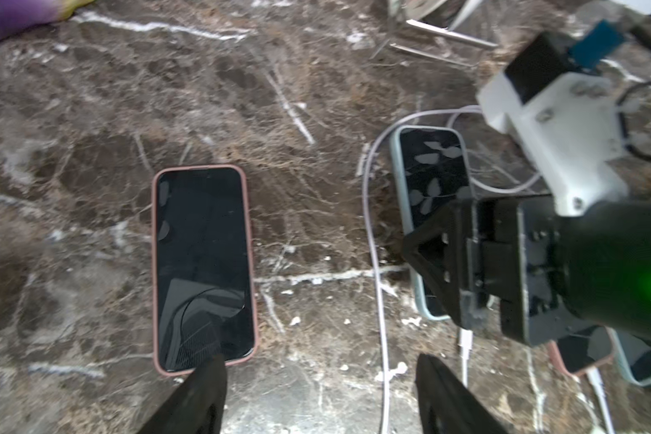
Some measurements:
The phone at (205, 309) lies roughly 14.9 cm from the fingertips.
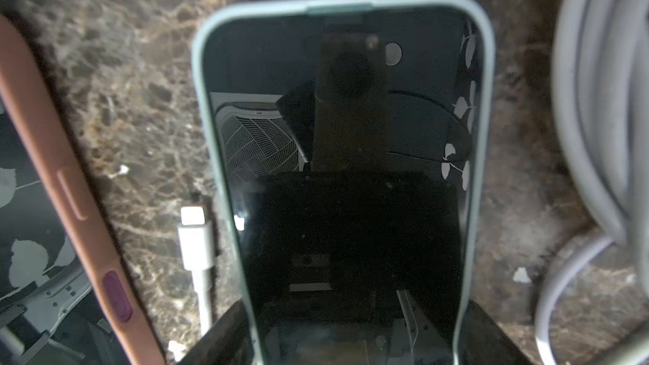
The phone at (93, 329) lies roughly 10.7 cm from the fingertips.
